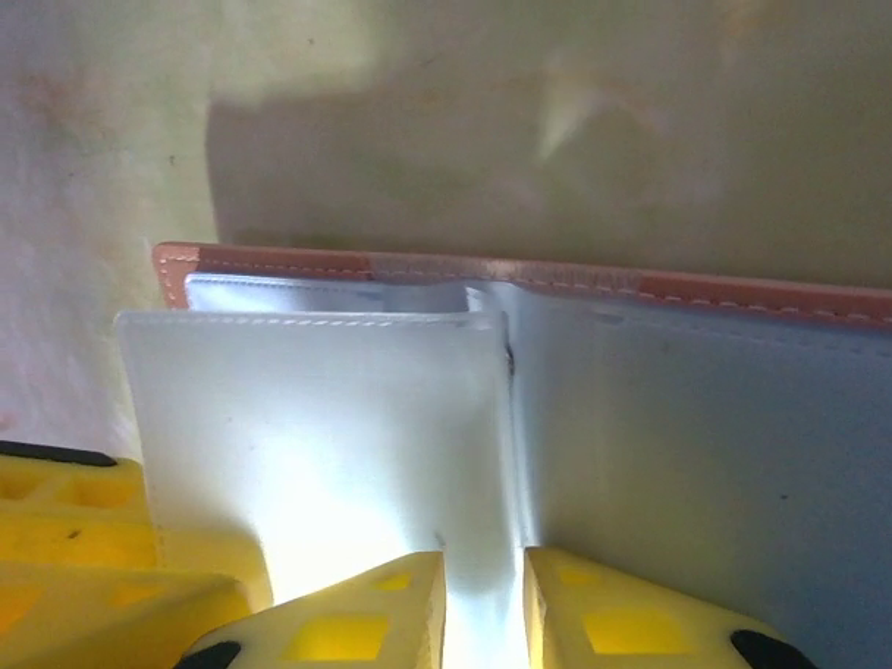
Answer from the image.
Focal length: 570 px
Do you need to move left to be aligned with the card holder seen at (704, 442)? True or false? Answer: false
